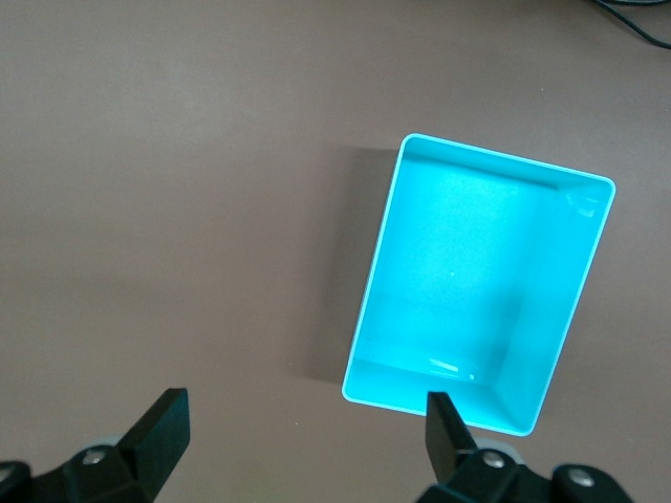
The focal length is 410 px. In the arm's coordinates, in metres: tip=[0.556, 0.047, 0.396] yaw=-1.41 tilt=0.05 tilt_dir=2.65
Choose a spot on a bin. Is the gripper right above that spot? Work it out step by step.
Bin: pixel (478, 271)
Spot straight below the gripper: (335, 251)
Gap right in the image ≈ 0.197 m
Gap up in the image ≈ -0.030 m
Image right, in the arm's axes = (cos(yaw), sin(yaw)) = (cos(-1.41), sin(-1.41)) = (0.160, -0.987)
Image up, in the arm's axes = (-sin(yaw), cos(yaw)) = (0.987, 0.160)
Move = gap right · image right + gap up · image up = 0.197 · (0.160, -0.987) + (-0.030) · (0.987, 0.160) = (0.002, -0.199) m
Goal = tip + move = (0.556, 0.047) + (0.002, -0.199) = (0.558, -0.152) m
Length of the move = √(0.002² + (-0.199)²) = 0.199 m
Lined up (within 0.02 m)? 0.199 ≥ 0.02, so no
